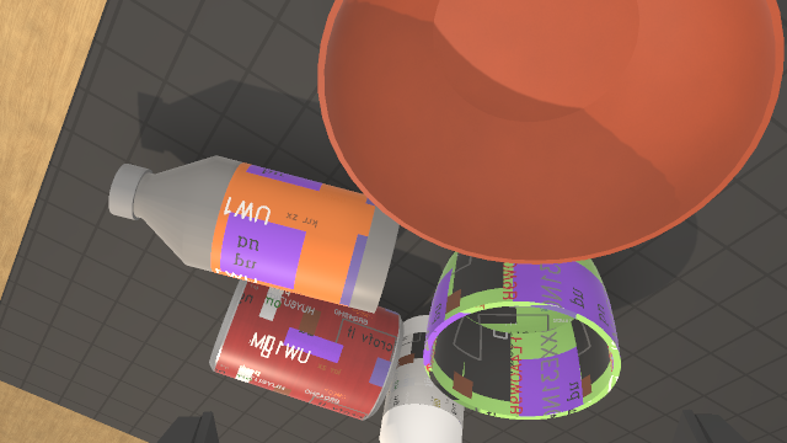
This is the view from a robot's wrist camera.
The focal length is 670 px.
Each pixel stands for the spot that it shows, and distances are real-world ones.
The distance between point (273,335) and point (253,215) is 88 mm.
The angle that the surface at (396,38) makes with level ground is 41 deg.
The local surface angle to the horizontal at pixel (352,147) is 84 deg.
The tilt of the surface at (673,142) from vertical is 34 deg.
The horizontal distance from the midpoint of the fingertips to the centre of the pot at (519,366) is 212 mm.
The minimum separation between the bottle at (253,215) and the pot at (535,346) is 33 mm.
